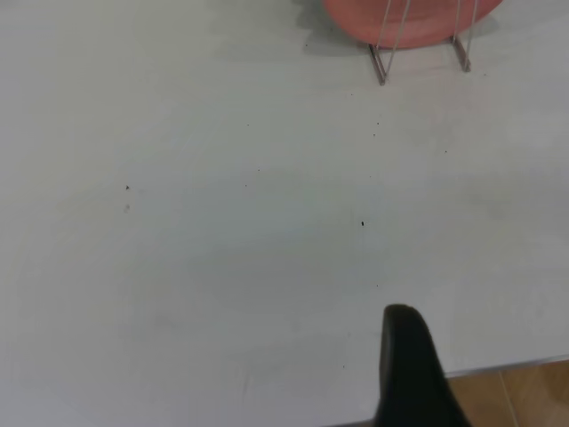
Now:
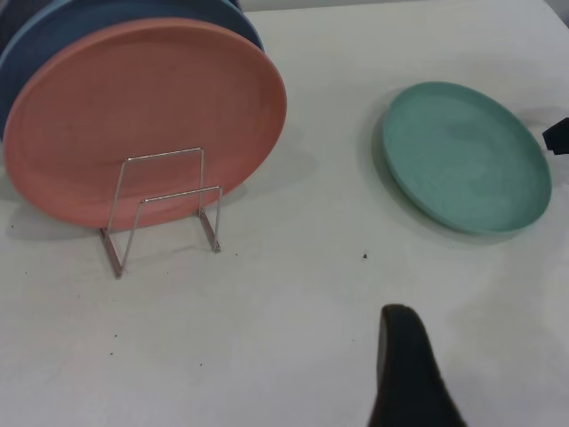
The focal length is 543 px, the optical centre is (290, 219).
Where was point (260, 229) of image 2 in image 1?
[509, 56]
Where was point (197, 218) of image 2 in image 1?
[451, 45]
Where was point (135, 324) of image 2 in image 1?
[393, 118]
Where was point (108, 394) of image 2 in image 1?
[369, 162]
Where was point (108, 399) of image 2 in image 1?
[369, 166]
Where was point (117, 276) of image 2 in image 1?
[381, 82]
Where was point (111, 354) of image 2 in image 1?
[373, 137]
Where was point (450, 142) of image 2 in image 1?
out of view
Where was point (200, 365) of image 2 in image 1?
[444, 153]
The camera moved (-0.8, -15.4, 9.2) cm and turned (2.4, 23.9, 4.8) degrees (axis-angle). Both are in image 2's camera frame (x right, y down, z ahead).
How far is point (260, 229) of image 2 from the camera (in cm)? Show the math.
Same point in image 1: (509, 56)
Lens distortion: small
With the camera's turn undone = (509, 56) rotated by (-2.4, -23.9, -4.8) degrees = (259, 84)
Disparity in y = 84 - 229 = -145 px
Pixels from centre = 84 - 219 = -135 px
Depth = (focal length * move down - pixels from centre * move ahead) / disparity = (543 * (-15.4) - (-135) * 9.2) / (-145) = (-8362.2 - (-1242)) / (-145) = -7120.2 / (-145) = 49.1 cm
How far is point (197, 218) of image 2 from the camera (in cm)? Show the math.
Same point in image 1: (451, 45)
Lens distortion: small
With the camera's turn undone = (451, 45) rotated by (-2.4, -23.9, -4.8) degrees = (206, 72)
Disparity in y = 72 - 218 = -146 px
Pixels from centre = 72 - 219 = -147 px
Depth = (focal length * move down - pixels from centre * move ahead) / disparity = (543 * (-15.4) - (-147) * 9.2) / (-146) = (-8362.2 - (-1352.4)) / (-146) = -7009.8 / (-146) = 48.0 cm
